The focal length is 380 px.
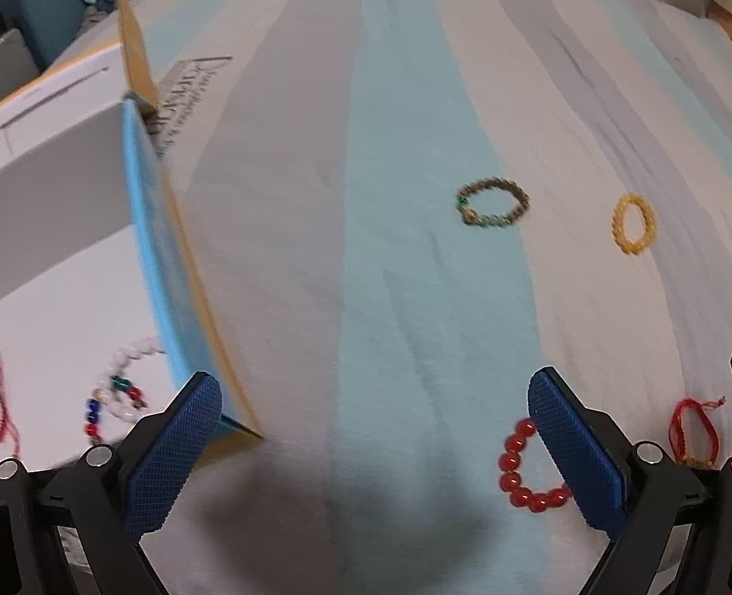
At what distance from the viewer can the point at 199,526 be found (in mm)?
200

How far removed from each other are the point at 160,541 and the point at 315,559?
0.11 m

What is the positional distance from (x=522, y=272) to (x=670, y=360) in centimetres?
16.0

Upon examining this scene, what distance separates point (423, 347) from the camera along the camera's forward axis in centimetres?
25.8

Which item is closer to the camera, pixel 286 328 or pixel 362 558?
pixel 362 558

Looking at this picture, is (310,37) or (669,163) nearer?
(669,163)

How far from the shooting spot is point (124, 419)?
22.1 centimetres

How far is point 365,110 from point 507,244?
0.21 meters

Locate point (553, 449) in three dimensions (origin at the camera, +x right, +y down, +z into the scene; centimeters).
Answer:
(5.1, 4.3, 9.1)

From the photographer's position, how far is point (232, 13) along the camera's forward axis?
0.55 meters

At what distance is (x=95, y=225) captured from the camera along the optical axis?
276mm

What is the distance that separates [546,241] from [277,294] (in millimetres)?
222

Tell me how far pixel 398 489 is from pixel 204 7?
872 millimetres

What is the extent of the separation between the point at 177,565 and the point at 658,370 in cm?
38.7

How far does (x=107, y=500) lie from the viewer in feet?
0.17

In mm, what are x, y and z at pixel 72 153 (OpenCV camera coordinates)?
(-226, -104, 213)

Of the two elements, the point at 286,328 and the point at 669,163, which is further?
the point at 669,163

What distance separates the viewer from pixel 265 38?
0.48 metres

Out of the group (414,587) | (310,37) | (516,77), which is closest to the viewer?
(414,587)

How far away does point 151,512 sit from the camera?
66 mm

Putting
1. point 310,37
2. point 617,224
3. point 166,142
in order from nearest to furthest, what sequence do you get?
point 617,224, point 166,142, point 310,37

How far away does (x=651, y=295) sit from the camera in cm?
27.4

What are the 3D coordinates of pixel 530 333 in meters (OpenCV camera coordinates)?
(0.120, 0.028, 0.261)
